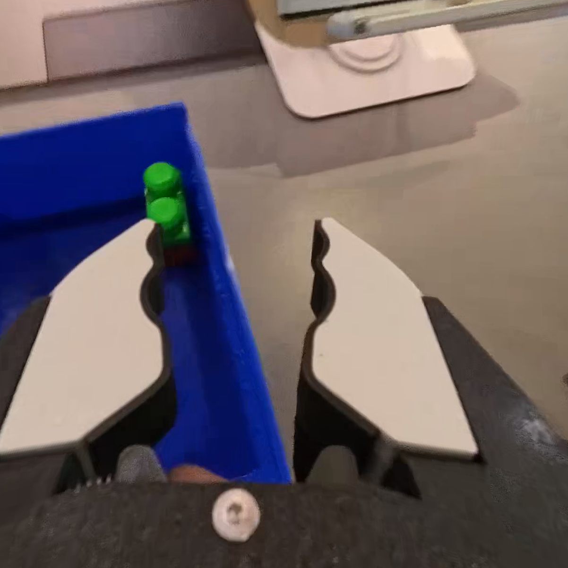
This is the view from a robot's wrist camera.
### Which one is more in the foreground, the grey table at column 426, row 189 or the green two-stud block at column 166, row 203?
green two-stud block

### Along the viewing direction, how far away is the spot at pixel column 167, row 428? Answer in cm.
8

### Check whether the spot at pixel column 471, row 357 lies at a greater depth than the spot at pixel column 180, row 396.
No.

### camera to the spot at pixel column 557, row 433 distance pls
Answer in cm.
36

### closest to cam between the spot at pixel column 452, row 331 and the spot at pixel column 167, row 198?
spot at pixel column 452, row 331

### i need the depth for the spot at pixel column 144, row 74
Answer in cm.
39

